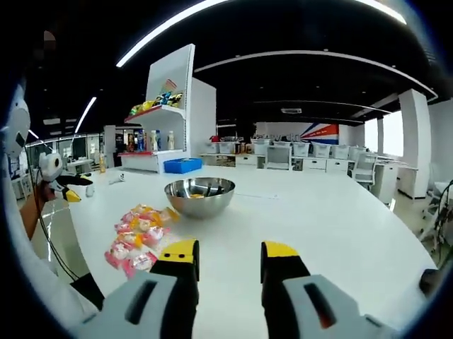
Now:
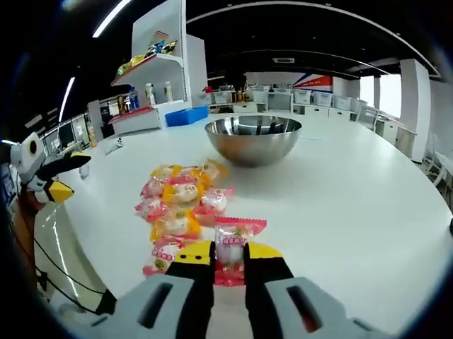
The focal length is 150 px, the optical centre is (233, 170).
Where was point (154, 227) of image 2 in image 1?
[118, 236]
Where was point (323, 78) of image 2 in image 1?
[330, 127]
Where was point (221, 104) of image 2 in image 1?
[225, 154]
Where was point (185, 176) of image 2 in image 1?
[148, 215]
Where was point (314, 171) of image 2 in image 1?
[241, 228]
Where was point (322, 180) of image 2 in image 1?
[242, 235]
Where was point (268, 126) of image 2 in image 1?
[216, 188]
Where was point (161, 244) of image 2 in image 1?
[117, 243]
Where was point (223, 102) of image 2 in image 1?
[226, 153]
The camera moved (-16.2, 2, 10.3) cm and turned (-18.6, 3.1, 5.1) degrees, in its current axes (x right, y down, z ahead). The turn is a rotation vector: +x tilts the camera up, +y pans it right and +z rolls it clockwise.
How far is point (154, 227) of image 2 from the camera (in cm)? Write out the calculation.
In image 1: (118, 236)
Lens distortion: too large to triangulate
Depth by eye ≈ 16.3 cm
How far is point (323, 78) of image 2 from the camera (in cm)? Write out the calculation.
In image 1: (330, 127)
Lens distortion: too large to triangulate
Depth by eye ≈ 464.9 cm
